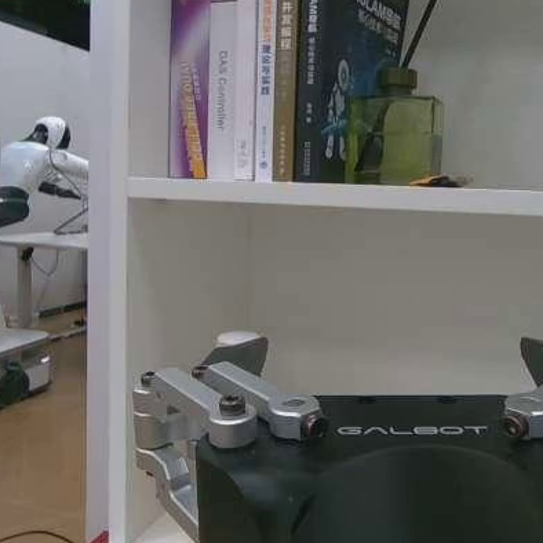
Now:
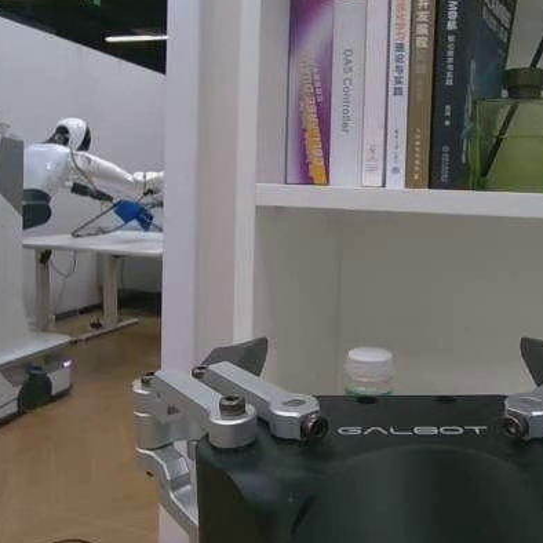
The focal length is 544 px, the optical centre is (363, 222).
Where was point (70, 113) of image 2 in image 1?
[50, 112]
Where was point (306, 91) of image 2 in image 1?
[186, 90]
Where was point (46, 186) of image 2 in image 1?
[23, 184]
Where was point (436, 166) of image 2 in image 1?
[299, 160]
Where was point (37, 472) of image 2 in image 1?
[9, 465]
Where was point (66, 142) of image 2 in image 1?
[45, 140]
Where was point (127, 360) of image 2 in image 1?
hidden
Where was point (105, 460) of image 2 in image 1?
[77, 454]
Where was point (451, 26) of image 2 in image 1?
[311, 29]
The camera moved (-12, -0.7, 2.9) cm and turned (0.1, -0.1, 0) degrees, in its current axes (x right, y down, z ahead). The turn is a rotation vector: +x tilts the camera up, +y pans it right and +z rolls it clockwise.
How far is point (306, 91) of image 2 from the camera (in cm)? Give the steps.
Same point in image 1: (186, 90)
Lens distortion: small
Corrected for the turn = (186, 90) rotated by (-0.1, 0.1, 0) degrees = (187, 91)
Shift in x = 187 - 306 = -119 px
Pixels from centre = 187 - 363 = -176 px
Depth = (focal length * move right - pixels from centre * move ahead) / shift = (544 * (-12) - (-176) * 2.9) / (-119) = (-6528 - (-510.4)) / (-119) = -6017.6 / (-119) = 50.6 cm
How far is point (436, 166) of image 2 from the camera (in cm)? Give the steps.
Same point in image 1: (299, 160)
Lens distortion: small
Corrected for the turn = (299, 160) rotated by (-0.1, 0.1, 0) degrees = (300, 161)
Shift in x = 300 - 436 = -136 px
Pixels from centre = 300 - 363 = -63 px
Depth = (focal length * move right - pixels from centre * move ahead) / shift = (544 * (-12) - (-63) * 2.9) / (-136) = (-6528 - (-182.7)) / (-136) = -6345.3 / (-136) = 46.7 cm
